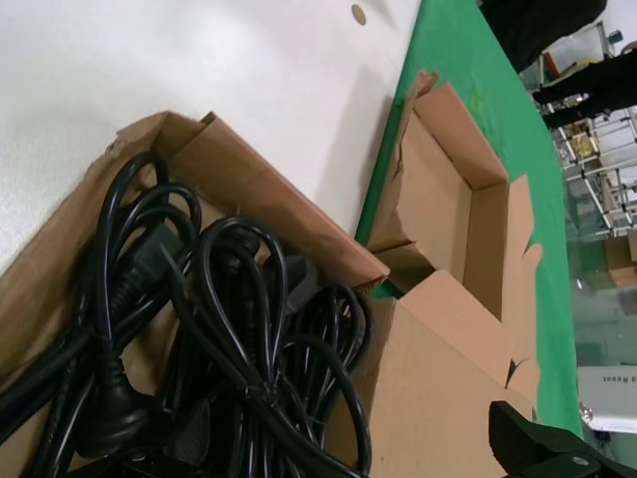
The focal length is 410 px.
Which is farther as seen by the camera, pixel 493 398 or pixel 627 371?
pixel 627 371

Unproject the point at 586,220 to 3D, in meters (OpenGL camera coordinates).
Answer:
(2.887, 0.201, -4.334)

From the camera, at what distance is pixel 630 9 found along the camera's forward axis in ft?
13.021

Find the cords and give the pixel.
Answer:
[224, 334]

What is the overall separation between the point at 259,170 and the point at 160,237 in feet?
0.228

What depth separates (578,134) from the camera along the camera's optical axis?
4.008m

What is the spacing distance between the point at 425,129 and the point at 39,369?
0.475 m

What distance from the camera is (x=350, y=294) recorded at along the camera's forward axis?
0.279 meters

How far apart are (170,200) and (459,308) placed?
0.252m

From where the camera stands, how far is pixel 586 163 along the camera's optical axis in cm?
441.8

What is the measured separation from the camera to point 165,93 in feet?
0.910

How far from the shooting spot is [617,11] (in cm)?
401.3

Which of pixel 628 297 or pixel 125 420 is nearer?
pixel 125 420

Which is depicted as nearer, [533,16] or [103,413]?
[103,413]

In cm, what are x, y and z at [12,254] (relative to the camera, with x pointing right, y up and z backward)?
(-14.9, -0.8, -19.6)

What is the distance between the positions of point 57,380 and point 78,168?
0.115 m

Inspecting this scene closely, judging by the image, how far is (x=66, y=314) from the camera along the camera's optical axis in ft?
0.658

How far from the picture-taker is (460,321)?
356mm
